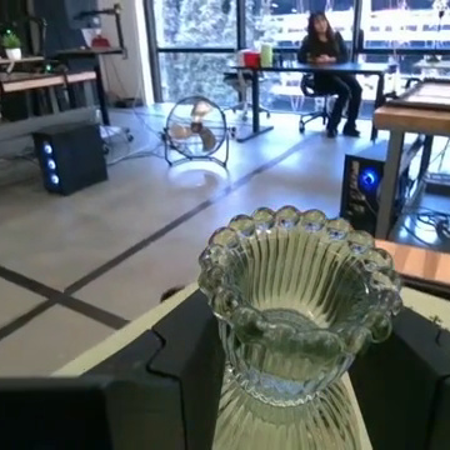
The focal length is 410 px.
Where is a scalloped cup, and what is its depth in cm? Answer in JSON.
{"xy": [275, 368], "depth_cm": 7.6}
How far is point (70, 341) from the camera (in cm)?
169.2
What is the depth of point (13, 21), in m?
3.08
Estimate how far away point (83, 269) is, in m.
2.21
